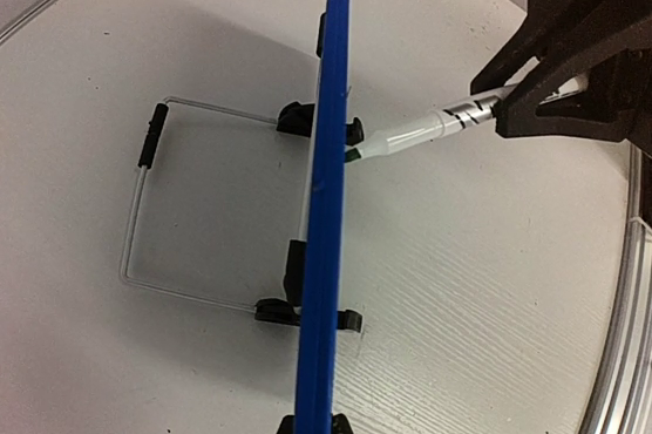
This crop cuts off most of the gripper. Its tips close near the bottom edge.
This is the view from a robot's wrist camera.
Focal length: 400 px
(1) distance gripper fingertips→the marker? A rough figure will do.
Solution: 4 in
